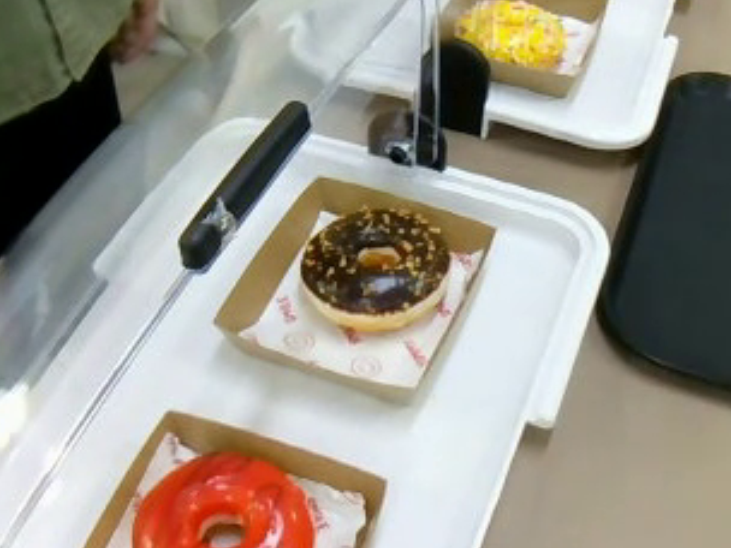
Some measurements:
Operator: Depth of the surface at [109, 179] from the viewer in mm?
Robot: approx. 398 mm
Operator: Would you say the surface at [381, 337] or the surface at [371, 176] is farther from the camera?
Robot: the surface at [371, 176]
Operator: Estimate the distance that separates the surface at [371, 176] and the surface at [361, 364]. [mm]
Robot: approx. 157 mm
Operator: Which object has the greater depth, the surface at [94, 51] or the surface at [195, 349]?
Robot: the surface at [94, 51]
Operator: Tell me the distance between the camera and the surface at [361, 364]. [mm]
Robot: approx. 520 mm
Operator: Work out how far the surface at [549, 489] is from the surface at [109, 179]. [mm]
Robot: approx. 287 mm
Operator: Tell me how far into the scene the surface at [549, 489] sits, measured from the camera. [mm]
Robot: approx. 471 mm
